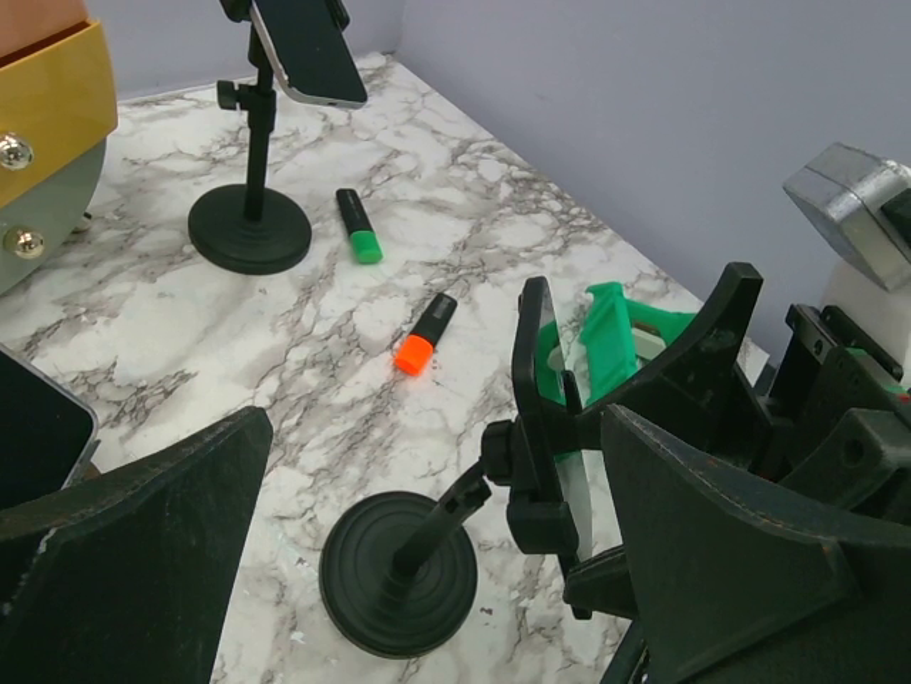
**If I crop the image to keep only what lies right of the gripper, will the phone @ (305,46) still be in the crop?**
no

**Which side edge of the image, right or left, would the phone reach if pushed sideways along the longest route out?**
right

